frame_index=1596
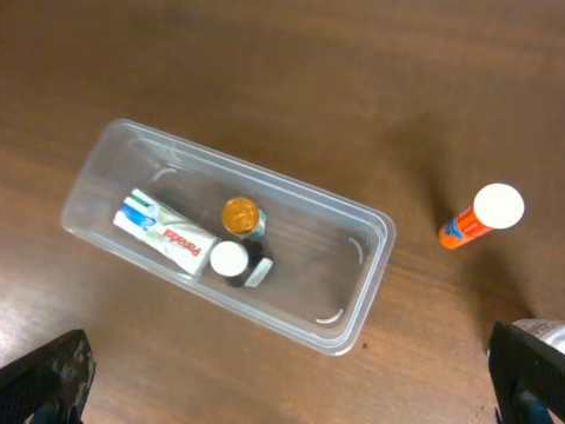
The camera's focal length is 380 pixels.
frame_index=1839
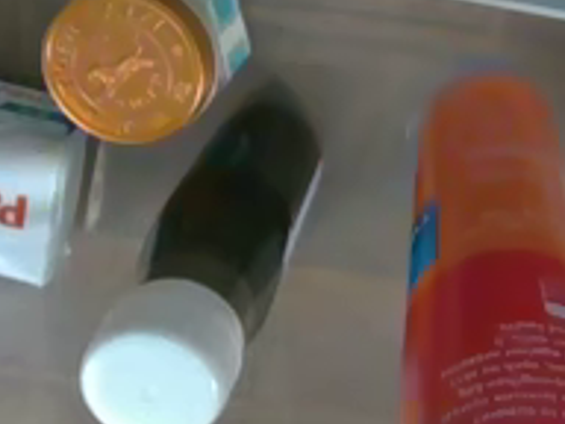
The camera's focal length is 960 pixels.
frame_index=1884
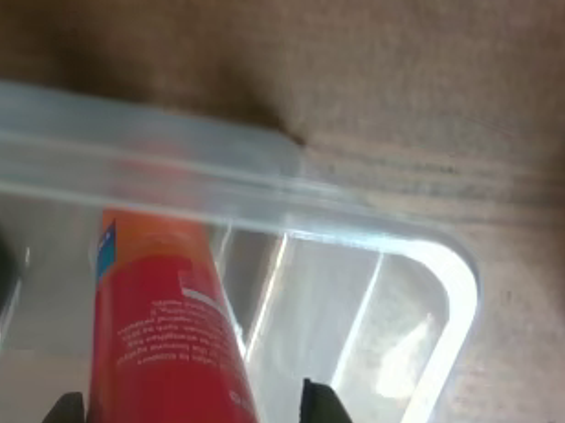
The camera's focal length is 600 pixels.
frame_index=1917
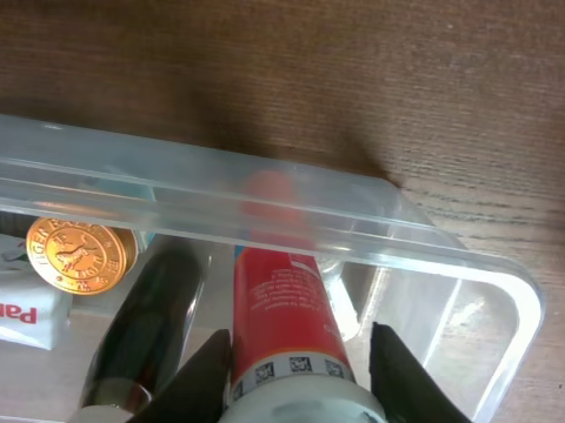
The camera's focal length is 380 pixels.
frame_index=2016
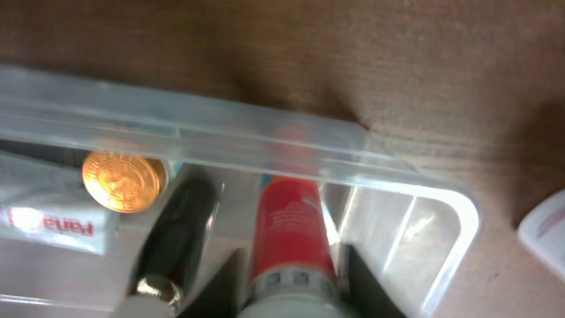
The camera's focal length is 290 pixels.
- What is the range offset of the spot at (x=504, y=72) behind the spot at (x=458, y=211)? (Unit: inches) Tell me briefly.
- About 3.1 inches.
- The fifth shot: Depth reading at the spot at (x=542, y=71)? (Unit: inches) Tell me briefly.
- Somewhere near 7.2 inches.
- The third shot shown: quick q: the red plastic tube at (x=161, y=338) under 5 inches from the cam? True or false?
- true
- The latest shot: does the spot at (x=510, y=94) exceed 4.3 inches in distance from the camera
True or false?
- true
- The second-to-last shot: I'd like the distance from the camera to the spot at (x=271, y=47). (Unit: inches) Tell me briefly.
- Roughly 6.8 inches.
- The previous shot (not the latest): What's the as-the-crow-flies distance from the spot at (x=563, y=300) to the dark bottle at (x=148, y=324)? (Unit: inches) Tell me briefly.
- Somewhere around 9.4 inches.
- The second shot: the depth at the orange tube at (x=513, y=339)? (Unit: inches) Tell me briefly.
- 3.8 inches, roughly.
